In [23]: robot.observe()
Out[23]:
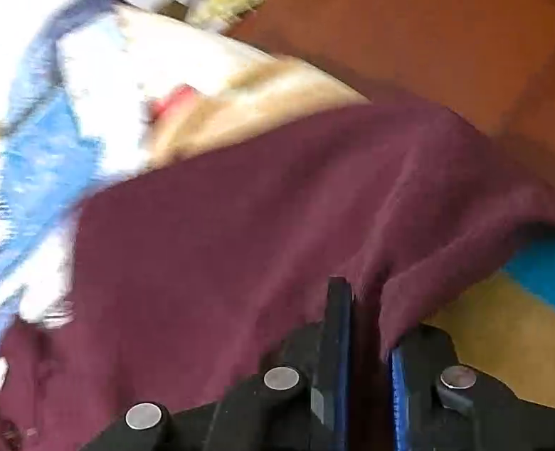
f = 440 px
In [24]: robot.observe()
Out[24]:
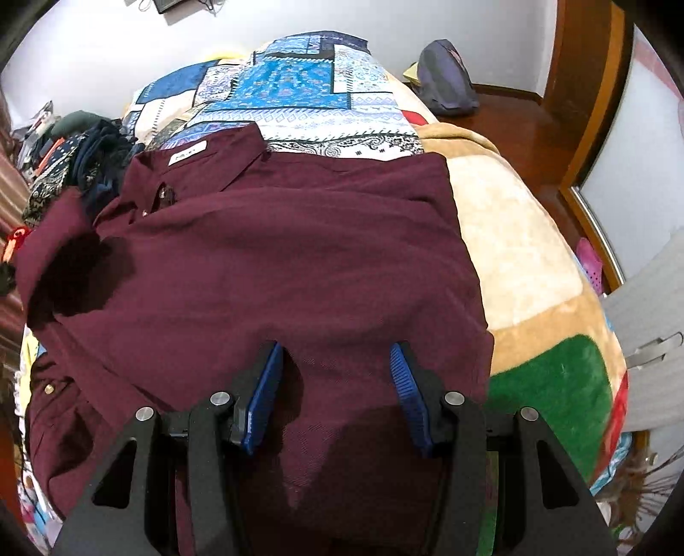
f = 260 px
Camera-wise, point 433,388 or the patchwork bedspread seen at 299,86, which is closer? Point 433,388.
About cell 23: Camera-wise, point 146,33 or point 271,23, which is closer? Point 146,33 is the nearer one.
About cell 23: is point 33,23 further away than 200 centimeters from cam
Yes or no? no
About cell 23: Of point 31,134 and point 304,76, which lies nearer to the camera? That would be point 304,76.
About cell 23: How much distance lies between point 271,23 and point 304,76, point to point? Somewhere around 96.8 centimeters.
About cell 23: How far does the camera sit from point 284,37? Somewhere near 112.6 centimeters.
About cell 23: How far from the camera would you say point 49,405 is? Depth: 34.1 centimeters.
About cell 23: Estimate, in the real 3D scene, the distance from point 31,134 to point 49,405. That's roughly 44.5 centimeters.
